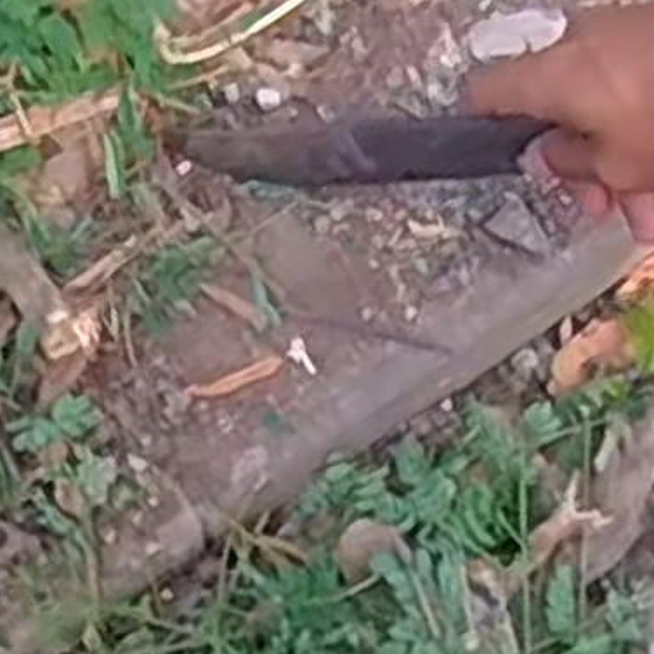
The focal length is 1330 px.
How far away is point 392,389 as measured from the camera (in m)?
0.592

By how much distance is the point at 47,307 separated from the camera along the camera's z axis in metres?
0.522

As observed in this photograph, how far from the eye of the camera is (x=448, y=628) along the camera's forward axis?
1.991 ft

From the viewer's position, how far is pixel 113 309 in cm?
57.9

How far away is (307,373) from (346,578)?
10.2 cm

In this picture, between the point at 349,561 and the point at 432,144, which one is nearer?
the point at 432,144

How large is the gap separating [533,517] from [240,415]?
0.157 m

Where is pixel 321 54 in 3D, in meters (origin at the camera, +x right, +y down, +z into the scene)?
(-0.003, -0.132, 0.641)

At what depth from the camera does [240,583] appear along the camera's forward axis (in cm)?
58.0

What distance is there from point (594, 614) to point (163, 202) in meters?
0.278

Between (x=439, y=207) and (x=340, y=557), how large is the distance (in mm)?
167

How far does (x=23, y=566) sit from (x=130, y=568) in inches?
1.82

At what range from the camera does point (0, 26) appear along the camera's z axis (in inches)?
21.14

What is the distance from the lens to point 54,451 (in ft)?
1.799

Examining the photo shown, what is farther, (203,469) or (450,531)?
(450,531)

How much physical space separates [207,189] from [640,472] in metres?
0.249

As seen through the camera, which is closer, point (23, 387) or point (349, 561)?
point (23, 387)

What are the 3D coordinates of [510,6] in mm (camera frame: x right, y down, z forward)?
(90, -157, 650)

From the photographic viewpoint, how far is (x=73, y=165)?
1.921ft

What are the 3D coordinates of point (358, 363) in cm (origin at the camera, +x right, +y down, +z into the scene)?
(1.3, 1.6, 58.7)

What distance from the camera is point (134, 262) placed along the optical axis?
1.893ft
